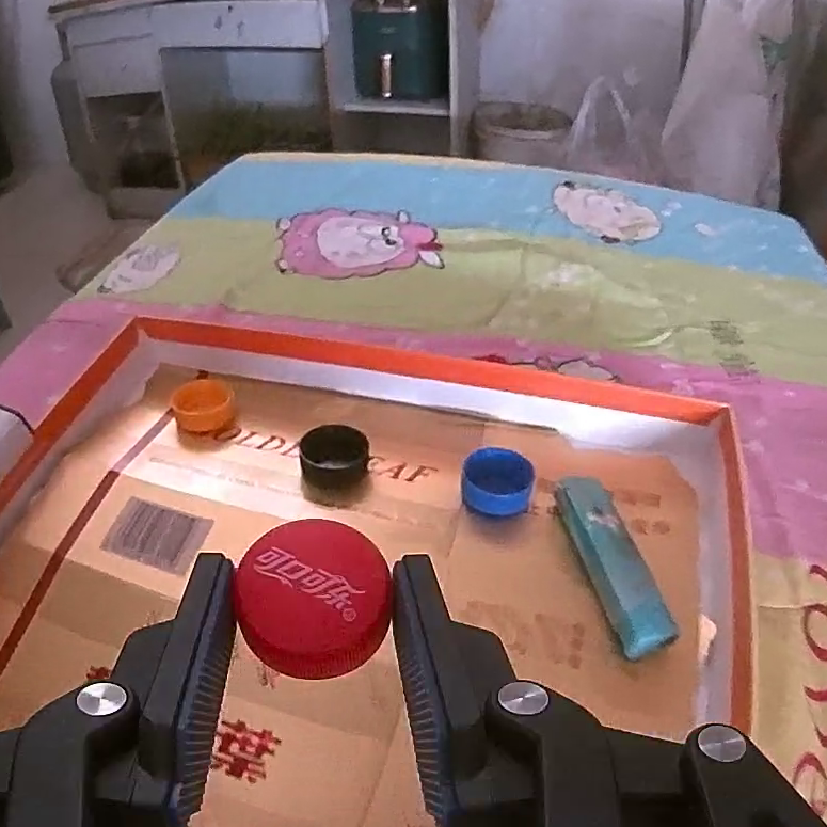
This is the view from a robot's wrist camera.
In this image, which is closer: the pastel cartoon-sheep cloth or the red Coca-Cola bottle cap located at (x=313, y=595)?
The red Coca-Cola bottle cap.
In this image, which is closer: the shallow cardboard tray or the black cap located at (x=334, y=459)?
The shallow cardboard tray.
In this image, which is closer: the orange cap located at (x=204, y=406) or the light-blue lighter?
The light-blue lighter.
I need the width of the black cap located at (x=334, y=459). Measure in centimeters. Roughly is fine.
3 centimeters.
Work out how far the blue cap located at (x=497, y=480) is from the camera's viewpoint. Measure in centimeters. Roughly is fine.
26 centimeters.
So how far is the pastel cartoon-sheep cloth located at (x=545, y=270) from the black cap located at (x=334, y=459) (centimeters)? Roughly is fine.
21 centimeters.
